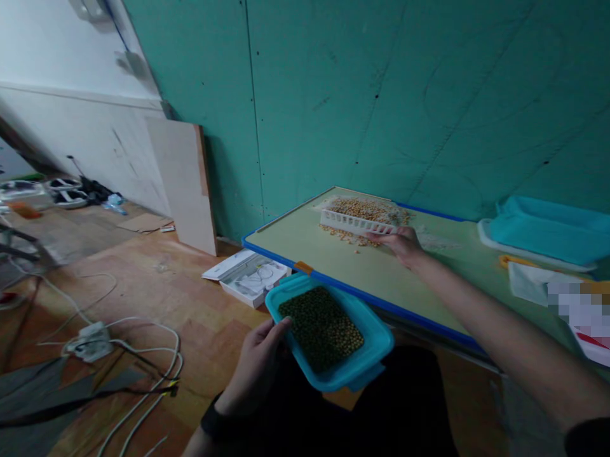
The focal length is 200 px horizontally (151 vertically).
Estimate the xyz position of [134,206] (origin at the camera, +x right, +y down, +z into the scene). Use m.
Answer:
(-1.602, -0.273, 1.914)

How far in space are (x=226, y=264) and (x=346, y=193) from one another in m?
0.92

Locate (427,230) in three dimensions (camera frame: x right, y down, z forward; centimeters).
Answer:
(31.1, 0.6, 49.4)

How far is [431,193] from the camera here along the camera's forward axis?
57.0 centimetres

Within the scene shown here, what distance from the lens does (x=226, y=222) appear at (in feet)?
4.39

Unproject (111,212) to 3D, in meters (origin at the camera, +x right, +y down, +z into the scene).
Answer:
(-1.727, -0.189, 1.819)

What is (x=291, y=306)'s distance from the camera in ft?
1.35

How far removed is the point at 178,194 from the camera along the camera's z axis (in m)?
1.12

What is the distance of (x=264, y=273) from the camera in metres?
1.13

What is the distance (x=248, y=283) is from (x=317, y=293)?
2.460ft

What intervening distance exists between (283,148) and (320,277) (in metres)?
0.63

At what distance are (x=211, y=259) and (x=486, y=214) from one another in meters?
1.42

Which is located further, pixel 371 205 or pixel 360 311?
pixel 371 205

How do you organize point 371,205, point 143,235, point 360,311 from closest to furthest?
point 360,311, point 371,205, point 143,235

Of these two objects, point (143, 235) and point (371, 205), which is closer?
point (371, 205)

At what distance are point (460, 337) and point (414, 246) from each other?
17.1cm

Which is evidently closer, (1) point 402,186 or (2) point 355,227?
(2) point 355,227

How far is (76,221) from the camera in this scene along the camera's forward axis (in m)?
1.69

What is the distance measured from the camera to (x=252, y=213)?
109.6cm

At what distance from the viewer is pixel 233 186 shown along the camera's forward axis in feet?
3.35

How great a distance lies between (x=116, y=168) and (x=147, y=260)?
1033 mm

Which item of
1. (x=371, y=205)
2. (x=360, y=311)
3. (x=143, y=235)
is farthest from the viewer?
(x=143, y=235)

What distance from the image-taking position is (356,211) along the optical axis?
20.96 inches
